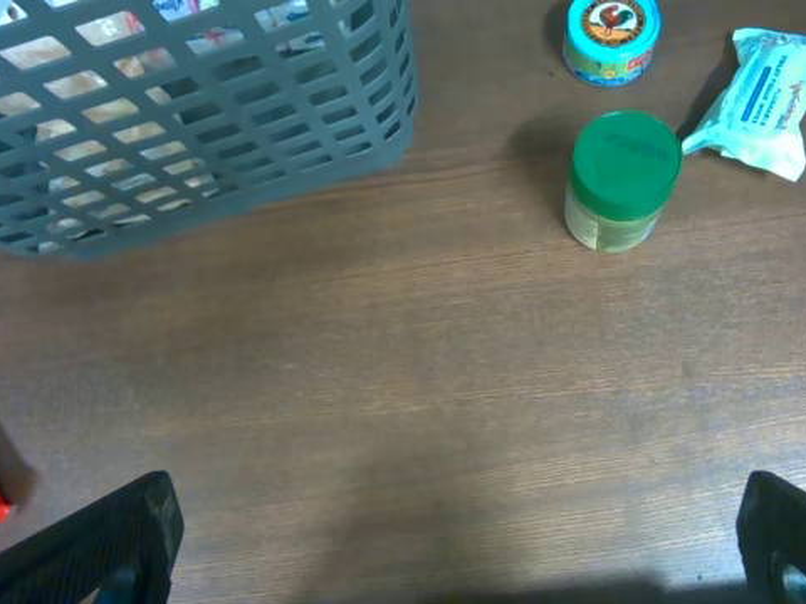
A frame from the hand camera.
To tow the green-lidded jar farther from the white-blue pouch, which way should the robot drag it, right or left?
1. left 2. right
1. left

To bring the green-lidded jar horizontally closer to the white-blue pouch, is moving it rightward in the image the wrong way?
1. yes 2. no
2. no

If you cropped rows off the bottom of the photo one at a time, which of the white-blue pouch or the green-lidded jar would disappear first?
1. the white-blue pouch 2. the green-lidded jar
2. the green-lidded jar

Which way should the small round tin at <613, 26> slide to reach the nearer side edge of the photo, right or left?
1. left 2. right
2. right

